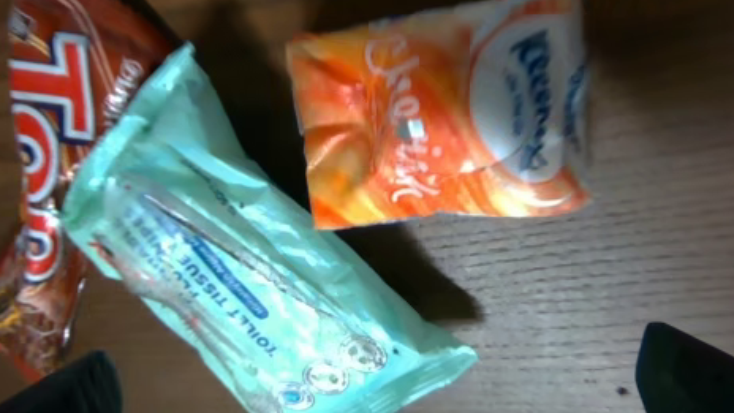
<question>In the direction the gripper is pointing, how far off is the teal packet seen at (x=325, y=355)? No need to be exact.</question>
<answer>0.05 m in the pointing direction.</answer>
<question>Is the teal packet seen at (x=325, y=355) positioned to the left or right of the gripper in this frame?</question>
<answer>The answer is left.</answer>
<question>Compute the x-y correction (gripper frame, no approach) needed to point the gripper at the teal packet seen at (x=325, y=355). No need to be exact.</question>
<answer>Shift 0.01 m left and 0.04 m down.</answer>
